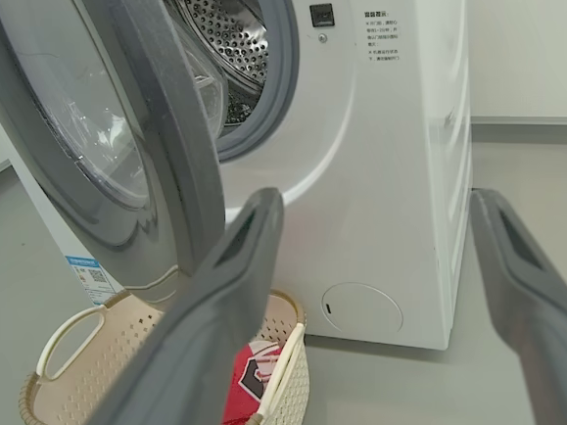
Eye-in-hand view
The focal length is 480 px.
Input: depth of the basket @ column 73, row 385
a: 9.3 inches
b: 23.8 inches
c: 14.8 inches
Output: b: 23.8 inches
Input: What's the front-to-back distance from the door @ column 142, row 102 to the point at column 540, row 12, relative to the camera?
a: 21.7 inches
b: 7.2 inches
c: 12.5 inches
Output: a: 21.7 inches
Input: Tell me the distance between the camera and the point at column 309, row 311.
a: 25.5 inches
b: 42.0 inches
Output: a: 25.5 inches
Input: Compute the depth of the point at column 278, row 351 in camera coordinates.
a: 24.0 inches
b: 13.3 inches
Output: a: 24.0 inches
